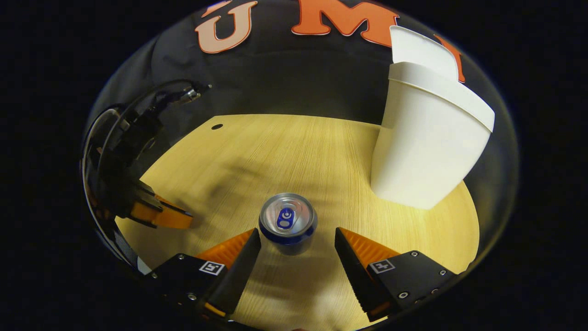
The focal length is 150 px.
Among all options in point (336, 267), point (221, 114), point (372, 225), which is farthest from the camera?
point (221, 114)

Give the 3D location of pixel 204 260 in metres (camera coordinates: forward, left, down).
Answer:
(0.067, 0.062, 0.071)

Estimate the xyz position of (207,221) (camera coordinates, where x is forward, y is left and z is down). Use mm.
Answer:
(207, 150, 102)

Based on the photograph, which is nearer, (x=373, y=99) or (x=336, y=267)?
(x=336, y=267)

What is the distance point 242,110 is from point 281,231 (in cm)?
58.0

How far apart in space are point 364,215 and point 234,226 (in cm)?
21.3

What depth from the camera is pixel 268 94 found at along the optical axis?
1.537 ft

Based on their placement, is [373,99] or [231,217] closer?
[231,217]

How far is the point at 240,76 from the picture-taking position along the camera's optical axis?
422 mm

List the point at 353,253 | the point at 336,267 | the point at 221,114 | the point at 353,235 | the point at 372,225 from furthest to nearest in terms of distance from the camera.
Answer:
the point at 221,114 > the point at 372,225 > the point at 336,267 > the point at 353,235 > the point at 353,253

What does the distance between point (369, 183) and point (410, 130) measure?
0.157 metres

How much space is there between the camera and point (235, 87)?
457mm

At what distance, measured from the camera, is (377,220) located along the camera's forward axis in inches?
8.09

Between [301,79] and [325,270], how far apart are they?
0.561 m

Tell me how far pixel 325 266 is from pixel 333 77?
0.547 meters

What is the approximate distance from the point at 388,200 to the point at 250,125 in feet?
1.537

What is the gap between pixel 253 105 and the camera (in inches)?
20.26

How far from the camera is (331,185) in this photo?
27.1 cm

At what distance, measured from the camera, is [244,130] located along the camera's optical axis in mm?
443

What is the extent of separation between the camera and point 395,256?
65 millimetres

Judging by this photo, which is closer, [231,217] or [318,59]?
[231,217]

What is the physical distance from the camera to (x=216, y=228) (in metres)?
0.198

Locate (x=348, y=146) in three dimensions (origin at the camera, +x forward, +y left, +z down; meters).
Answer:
(0.367, -0.142, -0.068)
